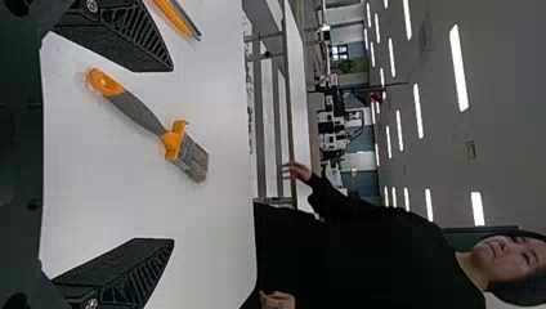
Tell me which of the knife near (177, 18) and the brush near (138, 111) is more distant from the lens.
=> knife
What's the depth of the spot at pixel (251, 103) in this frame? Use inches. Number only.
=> 123.9
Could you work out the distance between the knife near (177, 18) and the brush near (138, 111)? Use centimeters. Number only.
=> 17.9
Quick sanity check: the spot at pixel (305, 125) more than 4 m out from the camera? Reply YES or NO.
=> NO.
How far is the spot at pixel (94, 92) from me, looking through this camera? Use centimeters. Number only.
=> 27.5
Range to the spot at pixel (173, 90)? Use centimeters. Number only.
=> 40.6
